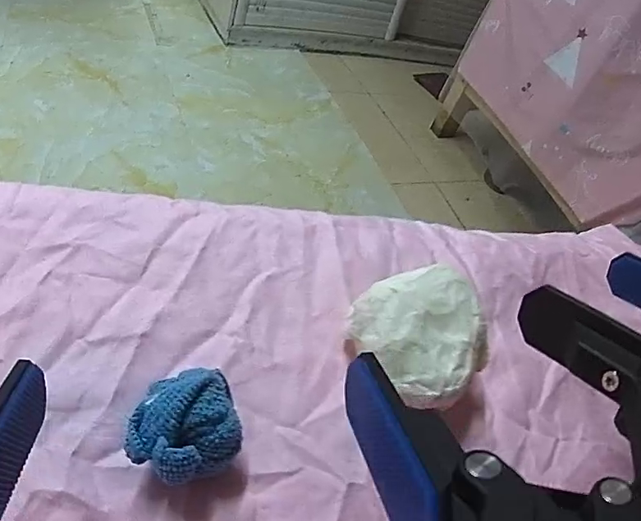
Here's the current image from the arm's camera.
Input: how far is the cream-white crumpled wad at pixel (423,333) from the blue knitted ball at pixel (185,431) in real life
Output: 0.09 m or so.
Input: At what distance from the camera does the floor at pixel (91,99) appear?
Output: The camera is 1.38 m from the floor at pixel (91,99).
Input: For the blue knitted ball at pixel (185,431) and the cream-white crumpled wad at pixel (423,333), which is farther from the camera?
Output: Probably the cream-white crumpled wad.
